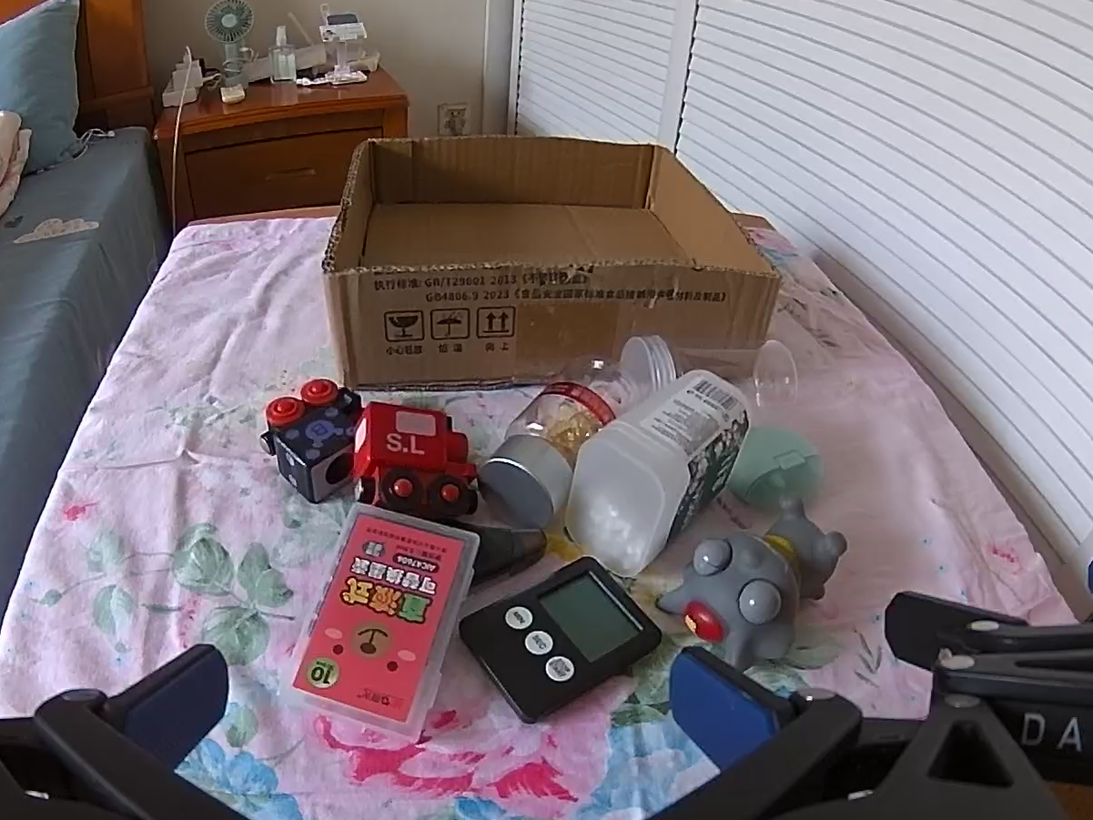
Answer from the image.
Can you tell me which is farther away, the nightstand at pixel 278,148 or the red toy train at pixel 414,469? nightstand
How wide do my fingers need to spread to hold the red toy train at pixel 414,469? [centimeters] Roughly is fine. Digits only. 5
